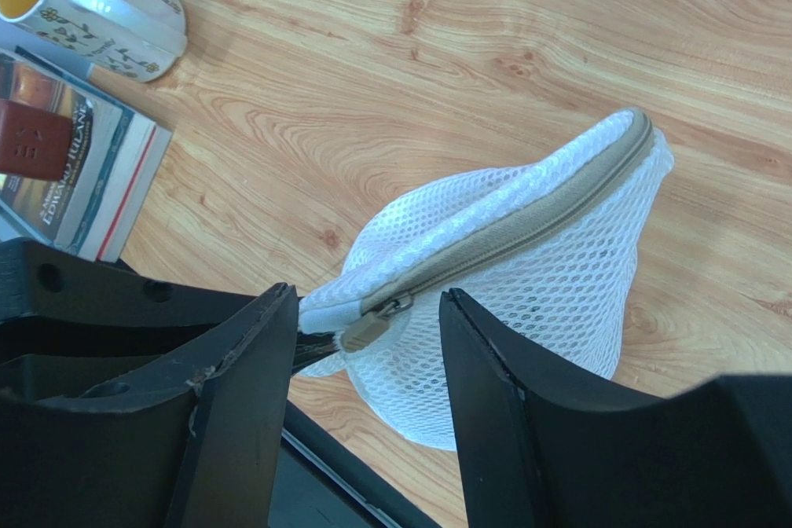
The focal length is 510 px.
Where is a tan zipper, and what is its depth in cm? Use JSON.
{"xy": [553, 212], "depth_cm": 15.0}
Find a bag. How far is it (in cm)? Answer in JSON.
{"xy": [518, 234], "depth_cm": 14.9}
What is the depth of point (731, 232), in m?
0.257
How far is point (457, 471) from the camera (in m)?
0.304
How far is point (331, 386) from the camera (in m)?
0.347
